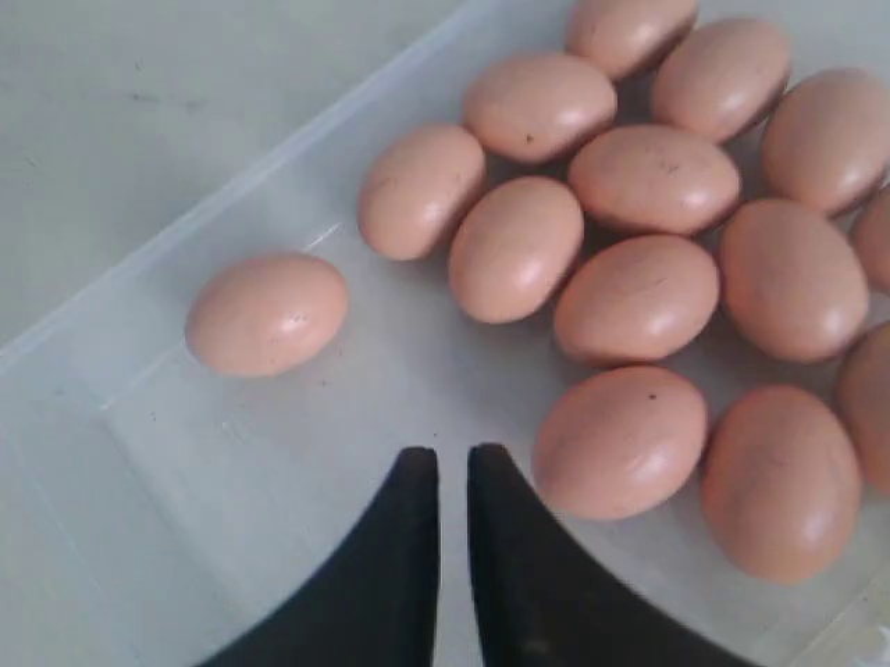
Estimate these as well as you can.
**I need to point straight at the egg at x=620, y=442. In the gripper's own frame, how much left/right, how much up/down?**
2.0 inches right, then 1.3 inches down

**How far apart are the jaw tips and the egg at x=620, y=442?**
approx. 3.7 inches

